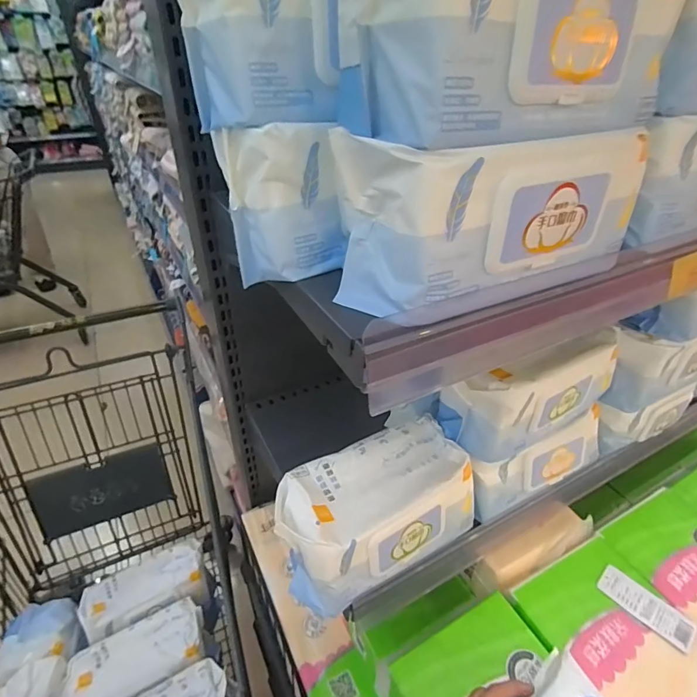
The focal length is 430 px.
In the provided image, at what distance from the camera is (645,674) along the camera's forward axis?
1.414 ft

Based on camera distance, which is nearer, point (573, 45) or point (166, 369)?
point (573, 45)

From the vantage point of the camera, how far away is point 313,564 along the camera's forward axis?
1.264 ft

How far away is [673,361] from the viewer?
503 millimetres

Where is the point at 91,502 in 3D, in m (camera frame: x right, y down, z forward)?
(-0.578, 0.346, 0.959)

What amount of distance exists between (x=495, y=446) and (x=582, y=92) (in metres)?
0.33

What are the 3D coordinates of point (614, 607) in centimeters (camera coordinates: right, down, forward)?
(30.1, 29.4, 48.3)

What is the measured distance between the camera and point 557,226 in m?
0.26

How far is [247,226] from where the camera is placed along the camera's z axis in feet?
1.02

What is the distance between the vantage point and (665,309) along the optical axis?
490 millimetres

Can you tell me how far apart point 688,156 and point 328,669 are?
704 mm

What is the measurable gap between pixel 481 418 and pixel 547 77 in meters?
0.32

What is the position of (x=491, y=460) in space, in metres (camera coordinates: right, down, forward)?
(0.156, 0.122, 0.464)

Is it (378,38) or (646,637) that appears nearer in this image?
(378,38)

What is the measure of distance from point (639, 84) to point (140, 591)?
97.8 cm

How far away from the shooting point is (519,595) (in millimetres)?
496

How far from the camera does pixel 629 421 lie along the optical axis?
554mm

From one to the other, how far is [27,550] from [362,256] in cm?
107.6

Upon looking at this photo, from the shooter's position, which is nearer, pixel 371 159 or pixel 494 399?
pixel 371 159

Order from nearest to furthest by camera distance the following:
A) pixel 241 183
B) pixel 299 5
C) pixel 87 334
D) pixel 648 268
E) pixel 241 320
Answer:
1. pixel 299 5
2. pixel 241 183
3. pixel 648 268
4. pixel 241 320
5. pixel 87 334

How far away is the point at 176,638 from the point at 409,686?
18.76 inches

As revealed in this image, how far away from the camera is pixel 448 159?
21.6cm

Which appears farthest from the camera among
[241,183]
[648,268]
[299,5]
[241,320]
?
[241,320]
